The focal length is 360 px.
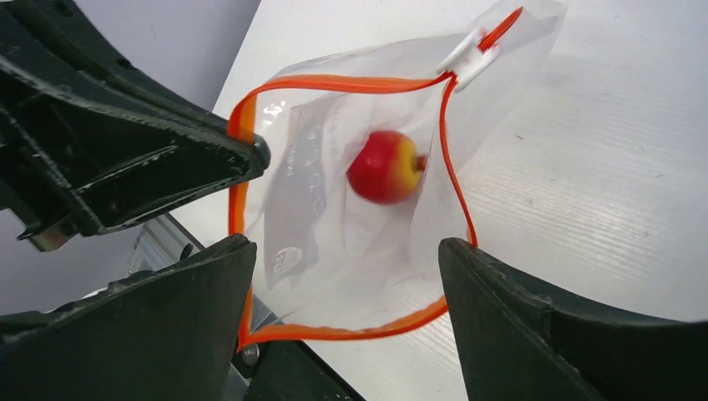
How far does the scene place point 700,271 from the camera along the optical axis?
24.9cm

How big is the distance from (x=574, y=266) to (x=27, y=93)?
1.172 feet

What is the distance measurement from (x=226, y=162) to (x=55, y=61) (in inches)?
3.06

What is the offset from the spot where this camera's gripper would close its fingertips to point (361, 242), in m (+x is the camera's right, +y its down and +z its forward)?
(0.013, 0.029, 0.242)

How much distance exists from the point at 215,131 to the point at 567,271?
286 millimetres

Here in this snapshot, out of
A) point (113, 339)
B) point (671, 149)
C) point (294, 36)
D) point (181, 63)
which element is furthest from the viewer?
point (181, 63)

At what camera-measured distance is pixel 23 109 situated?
0.14 meters

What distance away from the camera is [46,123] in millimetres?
149

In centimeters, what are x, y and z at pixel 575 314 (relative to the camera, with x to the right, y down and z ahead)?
(4.3, 2.2, 6.8)

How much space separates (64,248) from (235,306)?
0.67 metres

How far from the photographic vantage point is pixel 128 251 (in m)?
0.70

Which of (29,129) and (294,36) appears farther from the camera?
(294,36)

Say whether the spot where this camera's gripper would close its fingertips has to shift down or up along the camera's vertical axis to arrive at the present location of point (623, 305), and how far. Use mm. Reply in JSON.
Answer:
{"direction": "down", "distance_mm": 62}

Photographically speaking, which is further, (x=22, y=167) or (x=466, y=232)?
(x=466, y=232)

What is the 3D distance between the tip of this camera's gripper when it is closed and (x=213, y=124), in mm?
78

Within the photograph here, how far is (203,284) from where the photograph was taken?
0.10m

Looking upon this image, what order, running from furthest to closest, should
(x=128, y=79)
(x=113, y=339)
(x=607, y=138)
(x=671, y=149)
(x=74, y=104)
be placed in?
(x=607, y=138) → (x=671, y=149) → (x=128, y=79) → (x=74, y=104) → (x=113, y=339)

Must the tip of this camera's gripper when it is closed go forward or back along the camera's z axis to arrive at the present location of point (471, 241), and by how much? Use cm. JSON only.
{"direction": "forward", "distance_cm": 19.2}

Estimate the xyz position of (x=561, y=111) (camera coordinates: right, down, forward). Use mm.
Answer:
(188, -78, 320)

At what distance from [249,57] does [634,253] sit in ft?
1.93

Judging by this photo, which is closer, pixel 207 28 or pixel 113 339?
pixel 113 339

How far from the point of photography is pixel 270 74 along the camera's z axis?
22.30 inches

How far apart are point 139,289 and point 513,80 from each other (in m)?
0.36

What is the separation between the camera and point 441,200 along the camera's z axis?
36.5cm

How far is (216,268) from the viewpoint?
109 mm

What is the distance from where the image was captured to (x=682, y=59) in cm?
27.8

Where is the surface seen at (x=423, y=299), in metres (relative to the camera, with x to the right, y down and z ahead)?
(0.072, 0.100, 0.357)
